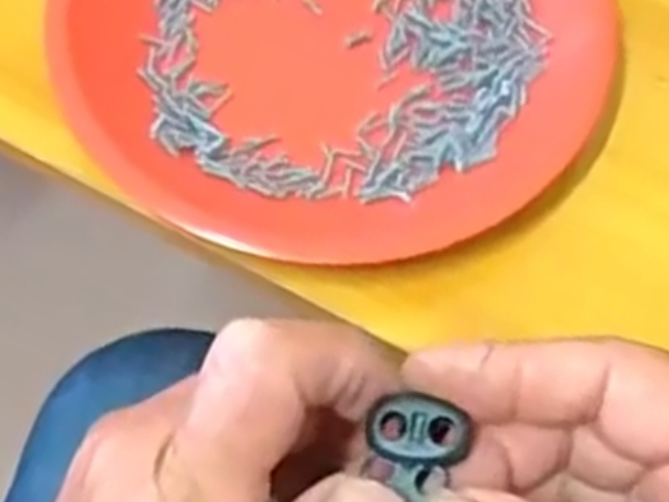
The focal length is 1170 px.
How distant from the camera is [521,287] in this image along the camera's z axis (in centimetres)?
38.9

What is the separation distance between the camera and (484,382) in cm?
23.9

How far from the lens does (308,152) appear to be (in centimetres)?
40.6

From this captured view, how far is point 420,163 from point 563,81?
0.06 meters

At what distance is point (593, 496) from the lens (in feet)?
0.85

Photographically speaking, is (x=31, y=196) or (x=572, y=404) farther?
(x=31, y=196)

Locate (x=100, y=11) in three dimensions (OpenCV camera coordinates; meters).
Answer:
(-0.083, -0.085, 0.413)

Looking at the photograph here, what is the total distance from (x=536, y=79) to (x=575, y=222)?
2.08 inches

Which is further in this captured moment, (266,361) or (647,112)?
(647,112)

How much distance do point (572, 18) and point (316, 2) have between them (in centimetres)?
9.4

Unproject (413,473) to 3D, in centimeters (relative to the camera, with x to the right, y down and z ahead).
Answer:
(1.6, 4.6, 24.4)

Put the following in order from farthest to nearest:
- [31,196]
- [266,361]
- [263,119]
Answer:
[31,196] → [263,119] → [266,361]

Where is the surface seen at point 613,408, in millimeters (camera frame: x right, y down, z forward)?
(55, 31, 232)

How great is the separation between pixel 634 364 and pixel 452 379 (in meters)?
0.04

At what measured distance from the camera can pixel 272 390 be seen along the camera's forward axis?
228mm

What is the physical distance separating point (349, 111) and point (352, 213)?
0.04 meters

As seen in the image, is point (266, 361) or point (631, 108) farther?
point (631, 108)

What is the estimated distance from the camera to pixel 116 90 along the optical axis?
40.3cm

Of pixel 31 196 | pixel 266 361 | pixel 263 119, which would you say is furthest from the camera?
pixel 31 196

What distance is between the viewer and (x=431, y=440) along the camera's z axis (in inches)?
9.66

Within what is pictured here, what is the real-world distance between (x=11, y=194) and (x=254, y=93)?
0.57 metres

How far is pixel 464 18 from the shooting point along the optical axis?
0.43 metres

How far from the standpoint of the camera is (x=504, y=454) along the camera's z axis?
0.25 metres
